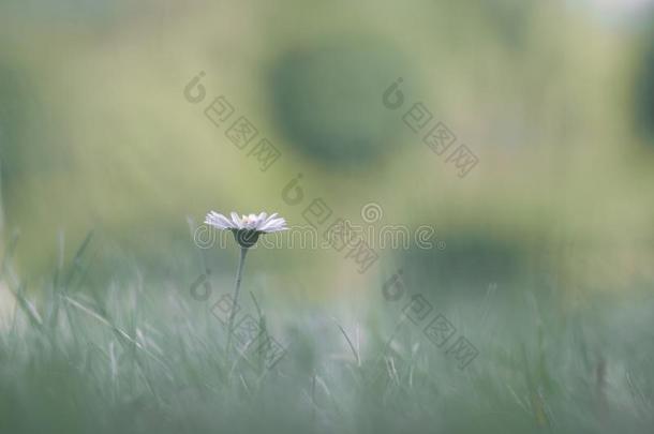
the single flower near (246,241) grip opening:
0.022 m.
the green flower stem depth estimate:
0.300 m.
